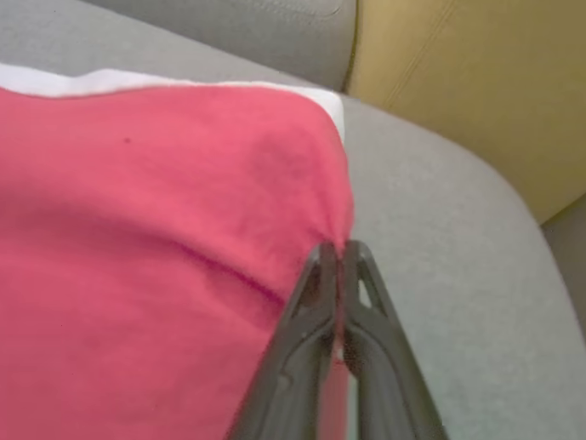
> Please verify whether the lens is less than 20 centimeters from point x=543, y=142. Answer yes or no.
No.
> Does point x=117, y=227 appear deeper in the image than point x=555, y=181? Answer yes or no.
No.
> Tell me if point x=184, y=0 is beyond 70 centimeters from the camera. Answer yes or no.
No.
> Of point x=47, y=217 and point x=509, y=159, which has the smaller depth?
point x=47, y=217
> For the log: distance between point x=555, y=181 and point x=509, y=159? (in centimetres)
7.4
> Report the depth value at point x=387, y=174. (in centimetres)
27.1
